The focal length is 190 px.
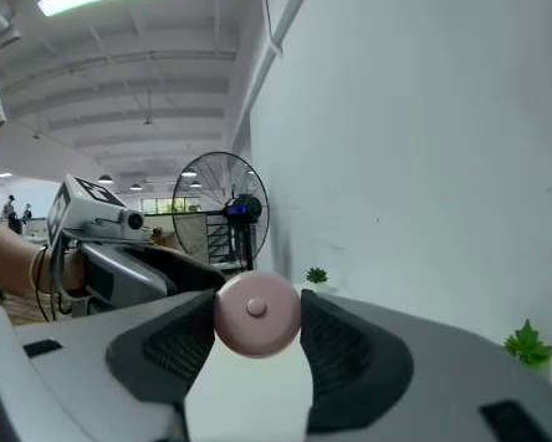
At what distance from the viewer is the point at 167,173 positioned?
4380 mm

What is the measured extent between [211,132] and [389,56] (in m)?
4.632

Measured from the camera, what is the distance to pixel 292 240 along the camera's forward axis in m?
1.066

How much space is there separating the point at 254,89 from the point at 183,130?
327.4 cm

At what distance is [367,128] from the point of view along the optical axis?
1.552 feet

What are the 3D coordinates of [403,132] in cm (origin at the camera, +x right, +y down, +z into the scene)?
(30.5, -19.9, 37.1)

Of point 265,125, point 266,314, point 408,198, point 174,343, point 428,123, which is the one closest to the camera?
point 174,343

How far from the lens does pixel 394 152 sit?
0.407m

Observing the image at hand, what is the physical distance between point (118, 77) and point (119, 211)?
361.9 cm

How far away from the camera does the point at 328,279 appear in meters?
0.741

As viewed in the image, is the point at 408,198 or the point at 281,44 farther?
the point at 281,44

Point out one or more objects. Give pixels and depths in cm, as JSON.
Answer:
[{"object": "tape measure", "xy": [257, 314], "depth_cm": 11.1}]

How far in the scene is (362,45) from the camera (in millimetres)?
397

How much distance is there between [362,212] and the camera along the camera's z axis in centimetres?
54.4

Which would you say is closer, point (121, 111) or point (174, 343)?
point (174, 343)

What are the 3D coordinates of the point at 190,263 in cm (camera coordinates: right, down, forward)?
(-7.8, 4.0, 16.3)

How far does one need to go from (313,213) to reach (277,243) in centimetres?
55.1

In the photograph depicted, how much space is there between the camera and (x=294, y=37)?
74.0cm
